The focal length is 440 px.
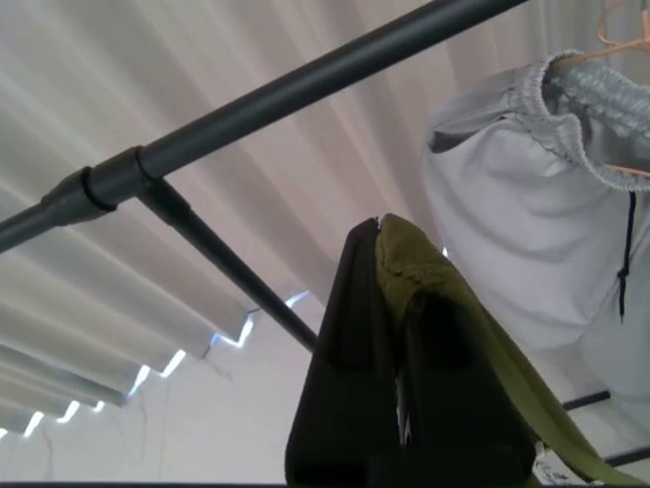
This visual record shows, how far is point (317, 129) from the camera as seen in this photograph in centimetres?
111.8

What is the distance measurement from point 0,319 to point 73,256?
344 mm

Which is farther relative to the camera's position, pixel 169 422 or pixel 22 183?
pixel 169 422

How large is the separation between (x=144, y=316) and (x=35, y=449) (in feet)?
2.667

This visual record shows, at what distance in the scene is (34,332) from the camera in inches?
56.79

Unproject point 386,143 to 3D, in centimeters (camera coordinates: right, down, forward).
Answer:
(16.6, -26.8, 116.6)

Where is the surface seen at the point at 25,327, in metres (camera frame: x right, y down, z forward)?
(-0.943, 0.263, 1.415)

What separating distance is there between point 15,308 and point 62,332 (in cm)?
17.4

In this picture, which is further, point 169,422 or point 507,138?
point 169,422

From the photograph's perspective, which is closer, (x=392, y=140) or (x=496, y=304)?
(x=496, y=304)

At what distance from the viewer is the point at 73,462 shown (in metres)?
1.656

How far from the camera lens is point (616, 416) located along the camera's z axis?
102.9 cm

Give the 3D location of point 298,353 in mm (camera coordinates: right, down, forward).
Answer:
(-90, 382, 1543)

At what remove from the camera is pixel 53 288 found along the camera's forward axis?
133.2 centimetres

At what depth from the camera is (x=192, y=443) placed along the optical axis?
59.22 inches

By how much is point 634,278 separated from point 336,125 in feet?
2.645

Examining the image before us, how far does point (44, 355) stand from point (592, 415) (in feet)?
5.528

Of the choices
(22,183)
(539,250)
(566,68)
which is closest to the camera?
(566,68)

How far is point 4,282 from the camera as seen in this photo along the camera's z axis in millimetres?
1272

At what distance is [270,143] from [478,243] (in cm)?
69.9

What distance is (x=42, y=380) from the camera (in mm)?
1577

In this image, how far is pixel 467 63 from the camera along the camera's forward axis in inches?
40.60

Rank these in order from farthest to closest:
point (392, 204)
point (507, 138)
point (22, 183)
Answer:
point (392, 204) → point (22, 183) → point (507, 138)
